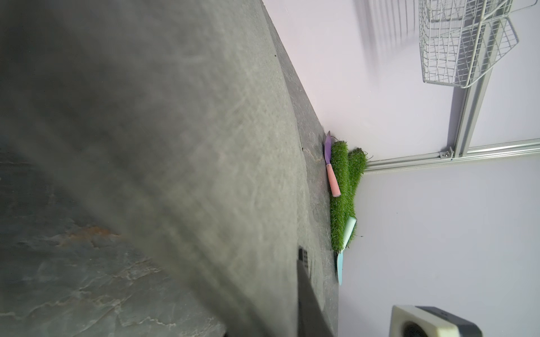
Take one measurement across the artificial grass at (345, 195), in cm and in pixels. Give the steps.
True size: about 36.5 cm
Opposite edges: (341, 250), (349, 152)
Size in the image = sqrt((349 - 341)^2 + (250 - 152)^2) = 98 px
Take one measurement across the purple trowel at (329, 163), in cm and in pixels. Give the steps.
True size: about 18.8 cm
Opposite edges: (325, 137), (336, 196)
Size in the image = sqrt((336 - 325)^2 + (196 - 137)^2) = 60 px
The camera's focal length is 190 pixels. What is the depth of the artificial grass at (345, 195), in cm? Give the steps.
Distance = focal length * true size / size in the image = 190 * 36.5 / 98 = 70.8 cm
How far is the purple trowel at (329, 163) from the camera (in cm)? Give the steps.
Distance = focal length * true size / size in the image = 190 * 18.8 / 60 = 59.5 cm
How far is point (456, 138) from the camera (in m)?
0.603
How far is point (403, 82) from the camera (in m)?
0.502
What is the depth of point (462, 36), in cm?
38.3
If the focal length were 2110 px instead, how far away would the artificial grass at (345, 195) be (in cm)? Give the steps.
Distance = focal length * true size / size in the image = 2110 * 36.5 / 98 = 785.9 cm
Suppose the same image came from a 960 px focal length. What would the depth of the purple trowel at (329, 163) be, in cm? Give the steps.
Distance = focal length * true size / size in the image = 960 * 18.8 / 60 = 300.8 cm
